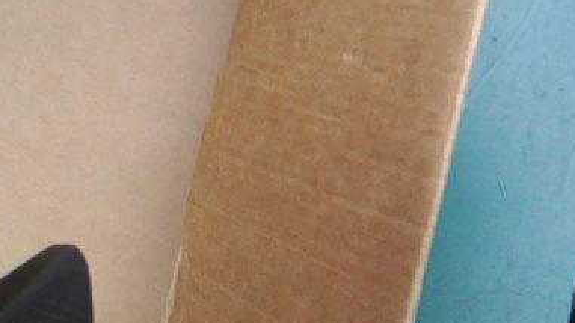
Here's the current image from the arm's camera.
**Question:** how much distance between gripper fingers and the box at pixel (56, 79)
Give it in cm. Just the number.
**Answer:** 21.0

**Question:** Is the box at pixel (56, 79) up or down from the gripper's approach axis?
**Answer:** down

